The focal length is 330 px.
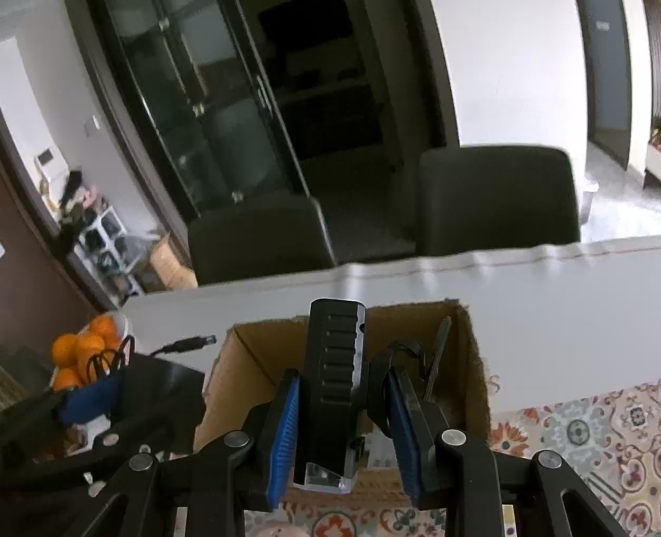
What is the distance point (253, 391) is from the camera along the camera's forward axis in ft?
1.105

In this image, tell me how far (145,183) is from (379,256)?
1.335 metres

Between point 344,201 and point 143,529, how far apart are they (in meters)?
2.348

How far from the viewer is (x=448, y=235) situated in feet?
2.260

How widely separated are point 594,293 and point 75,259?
229.5 cm

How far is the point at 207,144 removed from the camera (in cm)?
146.1

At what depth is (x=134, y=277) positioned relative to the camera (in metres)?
1.725

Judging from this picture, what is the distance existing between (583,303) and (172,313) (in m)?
0.777

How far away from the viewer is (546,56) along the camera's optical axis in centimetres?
83.7

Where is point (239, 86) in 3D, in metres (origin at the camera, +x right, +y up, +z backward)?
(-0.406, 0.813, -1.246)

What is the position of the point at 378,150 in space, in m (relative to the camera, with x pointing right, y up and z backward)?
(0.449, 1.128, -2.949)

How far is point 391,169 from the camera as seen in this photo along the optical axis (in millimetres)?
1553

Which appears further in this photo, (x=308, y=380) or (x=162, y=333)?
(x=162, y=333)

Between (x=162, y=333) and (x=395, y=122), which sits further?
(x=395, y=122)

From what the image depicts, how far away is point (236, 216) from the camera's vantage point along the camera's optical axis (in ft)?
2.219

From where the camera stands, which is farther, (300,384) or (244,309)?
(244,309)

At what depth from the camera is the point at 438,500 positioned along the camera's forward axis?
0.194ft
